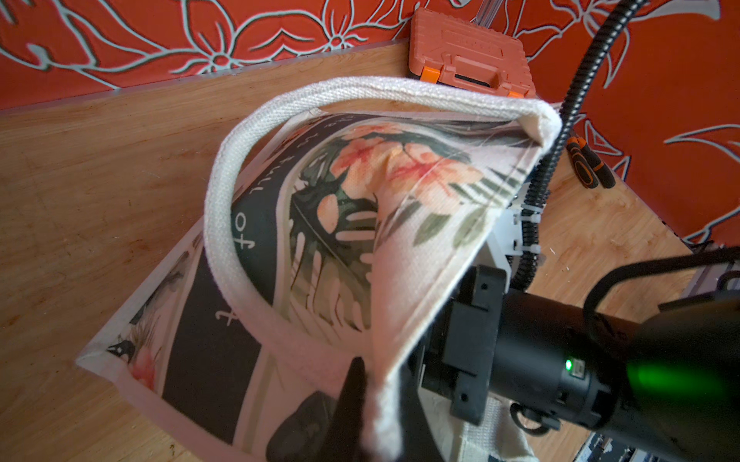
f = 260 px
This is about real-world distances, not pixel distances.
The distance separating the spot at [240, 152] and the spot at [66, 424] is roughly 29.3 centimetres.
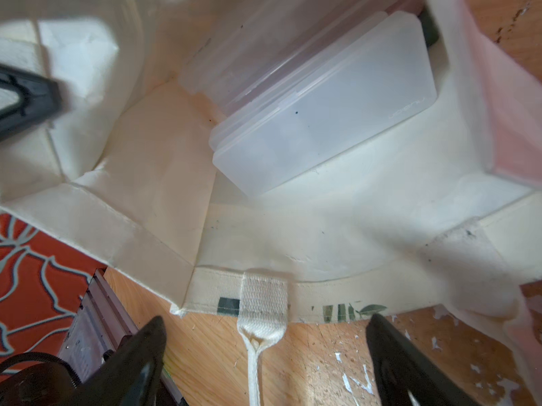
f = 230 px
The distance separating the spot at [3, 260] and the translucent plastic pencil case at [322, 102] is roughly 55.0 centimetres.
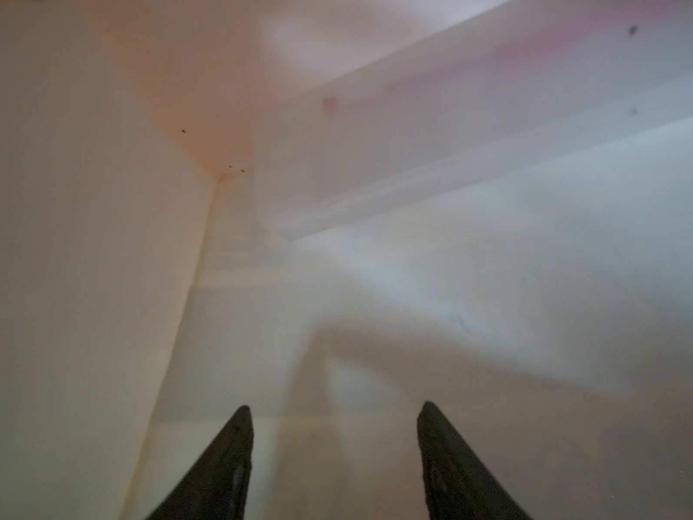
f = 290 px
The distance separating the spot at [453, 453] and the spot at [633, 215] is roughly 11.3 centimetres.
